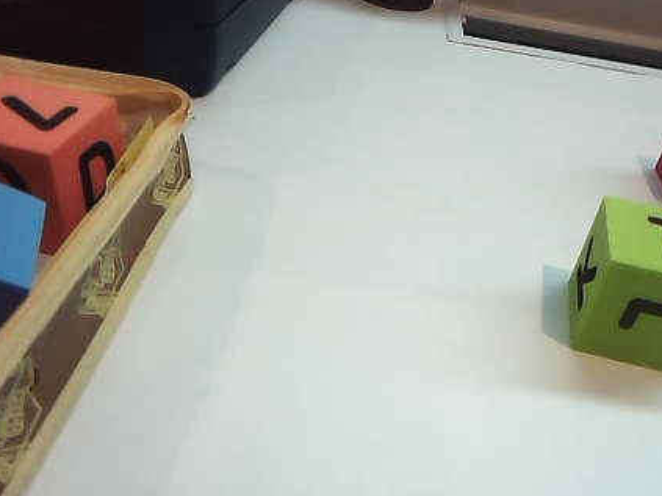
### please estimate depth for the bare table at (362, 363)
Somewhere near 11.1 in.

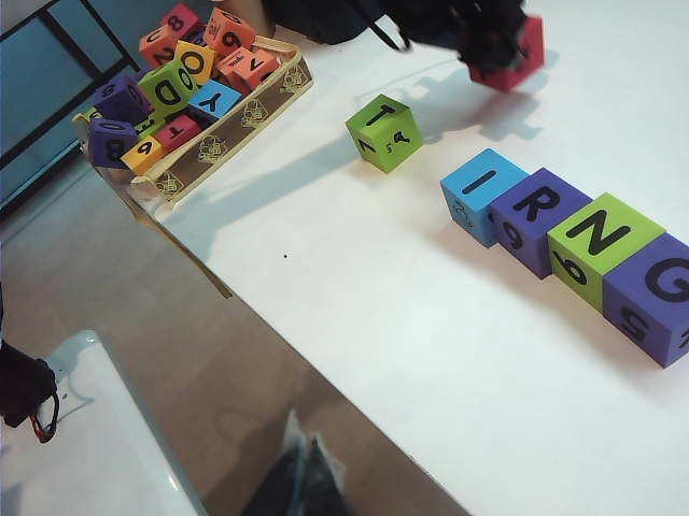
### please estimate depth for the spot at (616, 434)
Somewhere near 11.6 in.

